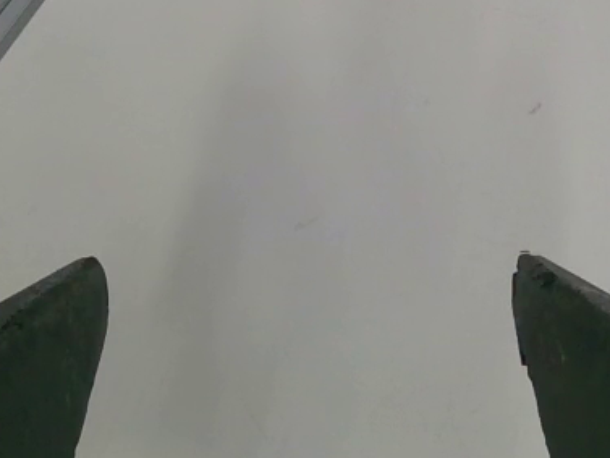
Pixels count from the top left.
point (504, 444) / point (440, 94) distance (cm): 15.1
Distance (point (450, 96), point (536, 326)) (cm): 18.9
point (185, 99) distance from viewpoint (cm): 30.7
